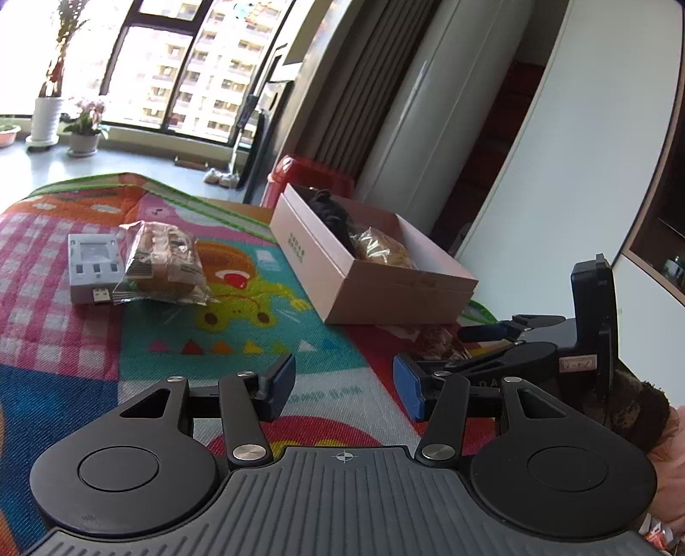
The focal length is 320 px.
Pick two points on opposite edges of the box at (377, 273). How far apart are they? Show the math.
Actual span ≈ 24.0 cm
Edge pixels: (280, 247), (469, 299)
Apparent span = √((469 − 280)² + (299 − 247)²) = 196 px
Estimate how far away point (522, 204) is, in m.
0.800
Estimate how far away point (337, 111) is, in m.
1.069
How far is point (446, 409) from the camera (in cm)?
7.9
